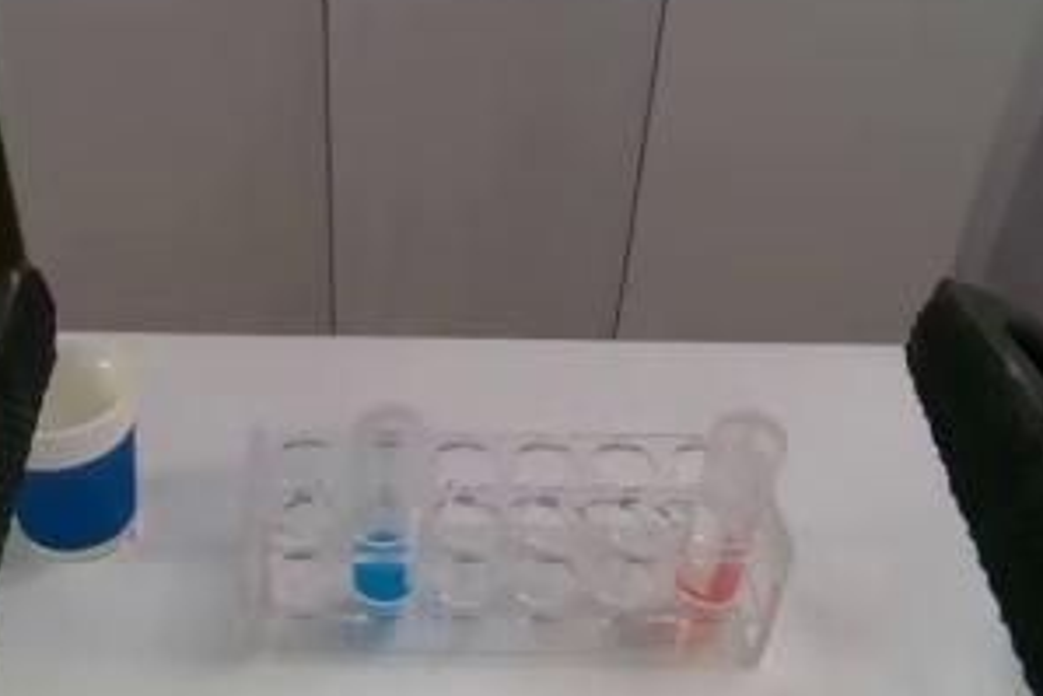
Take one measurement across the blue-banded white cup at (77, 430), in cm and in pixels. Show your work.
True span ~ 10.8 cm
Opposite edges: (77, 337), (77, 557)
Apparent span = 557 - 337 = 220 px
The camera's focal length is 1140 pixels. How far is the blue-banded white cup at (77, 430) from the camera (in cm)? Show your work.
Distance from the camera = focal length * true span / apparent span = 1140 * 10.8 / 220 = 56.0 cm
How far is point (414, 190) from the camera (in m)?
1.47
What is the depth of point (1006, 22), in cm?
106.0
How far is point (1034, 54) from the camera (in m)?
1.07
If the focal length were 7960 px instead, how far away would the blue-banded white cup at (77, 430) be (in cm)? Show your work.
Distance from the camera = focal length * true span / apparent span = 7960 * 10.8 / 220 = 390.8 cm
